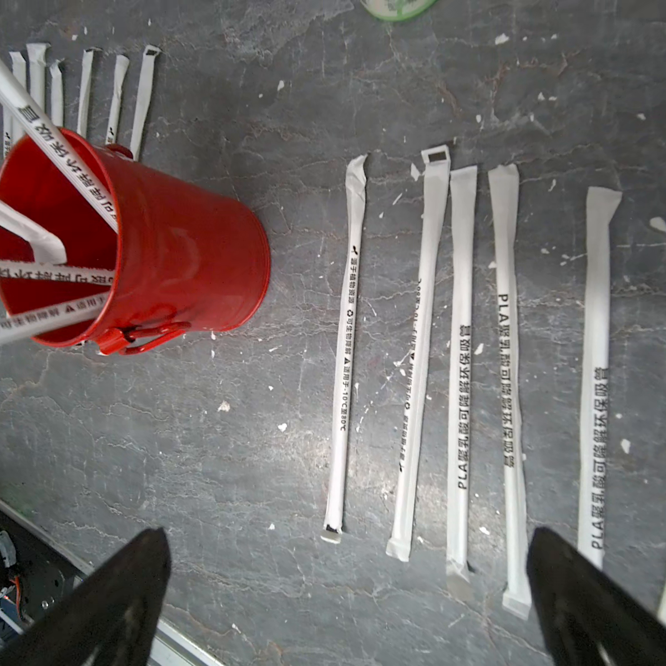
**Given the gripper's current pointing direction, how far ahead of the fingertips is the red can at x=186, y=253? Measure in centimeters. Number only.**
12.5

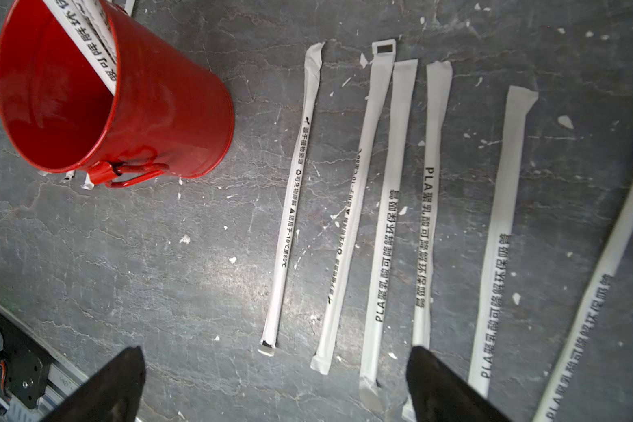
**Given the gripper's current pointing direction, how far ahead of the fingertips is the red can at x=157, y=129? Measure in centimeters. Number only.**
9.6

